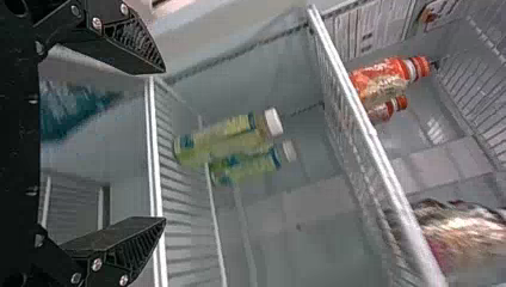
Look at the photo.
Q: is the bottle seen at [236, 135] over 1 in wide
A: yes
